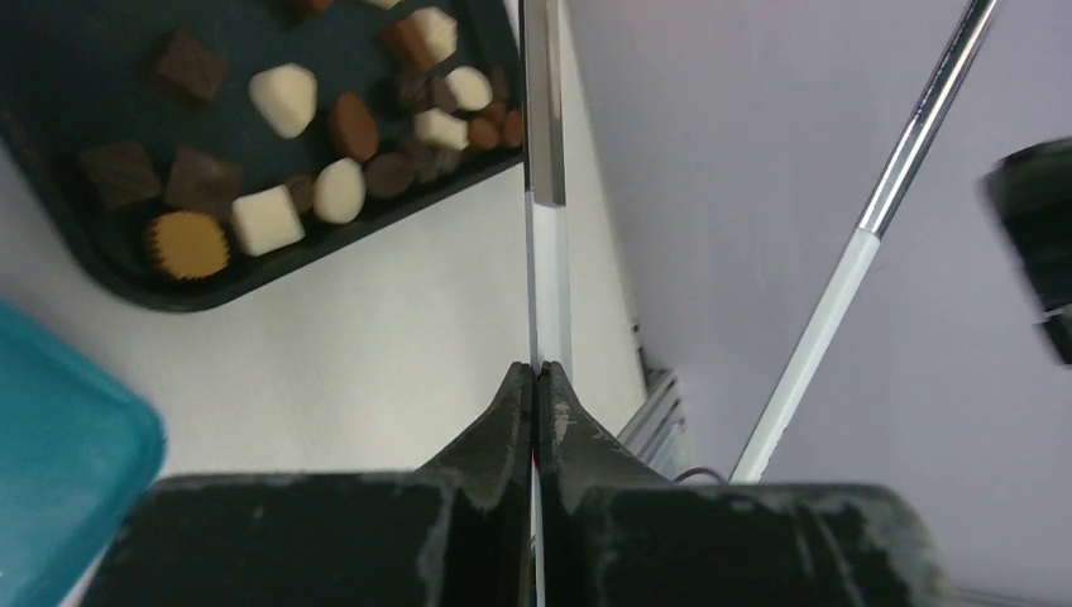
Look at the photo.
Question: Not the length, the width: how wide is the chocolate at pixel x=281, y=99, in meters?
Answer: 0.033 meters, roughly.

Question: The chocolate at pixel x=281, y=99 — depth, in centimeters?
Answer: Maybe 27.2 centimeters.

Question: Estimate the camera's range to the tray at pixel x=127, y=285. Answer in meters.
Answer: Looks like 0.204 meters.

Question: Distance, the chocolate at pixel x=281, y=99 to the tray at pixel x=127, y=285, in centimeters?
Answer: Somewhere around 12.0 centimeters.

